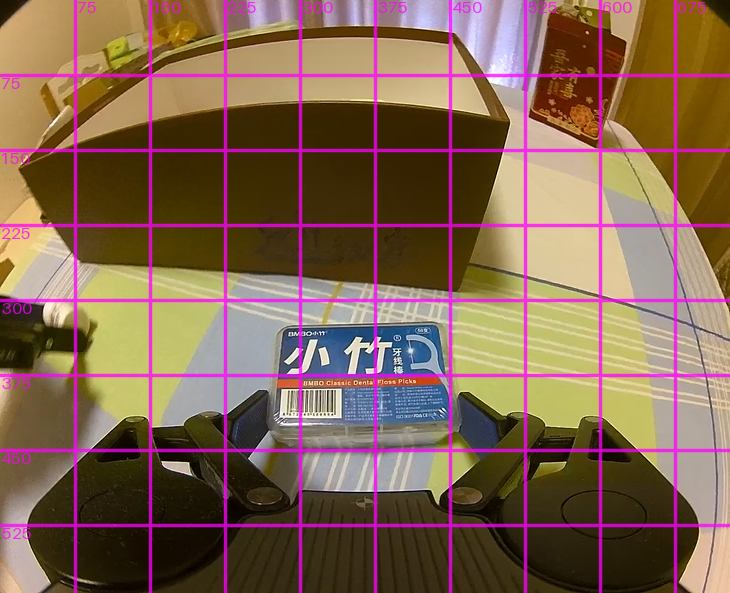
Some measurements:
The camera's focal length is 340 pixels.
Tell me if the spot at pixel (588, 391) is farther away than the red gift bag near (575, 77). no
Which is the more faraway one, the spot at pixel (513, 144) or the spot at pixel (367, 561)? spot at pixel (513, 144)
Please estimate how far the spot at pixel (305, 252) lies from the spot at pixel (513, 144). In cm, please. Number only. 28.9
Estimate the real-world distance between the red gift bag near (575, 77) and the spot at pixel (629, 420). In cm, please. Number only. 40.0
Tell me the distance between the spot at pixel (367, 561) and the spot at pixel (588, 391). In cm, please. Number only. 18.4
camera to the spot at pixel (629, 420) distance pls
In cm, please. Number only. 15.5
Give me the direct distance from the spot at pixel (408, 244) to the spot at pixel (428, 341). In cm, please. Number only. 6.6
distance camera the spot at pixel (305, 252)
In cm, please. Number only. 19.8
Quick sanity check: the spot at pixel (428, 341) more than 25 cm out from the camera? no
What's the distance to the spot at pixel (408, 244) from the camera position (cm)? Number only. 18.3
